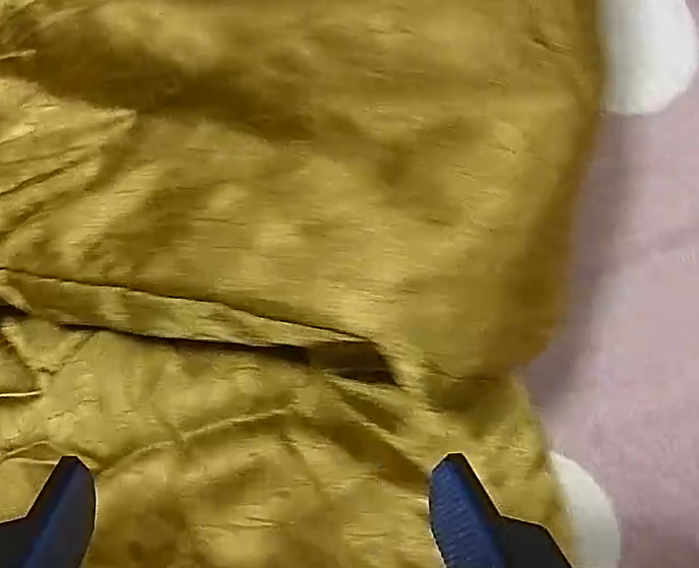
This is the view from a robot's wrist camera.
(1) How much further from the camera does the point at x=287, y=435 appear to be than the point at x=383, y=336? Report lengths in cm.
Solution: Approx. 2.7 cm.
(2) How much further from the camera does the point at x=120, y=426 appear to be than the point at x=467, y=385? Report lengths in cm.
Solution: Approx. 3.8 cm.
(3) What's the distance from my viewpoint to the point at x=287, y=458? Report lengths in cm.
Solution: Approx. 19.5 cm.
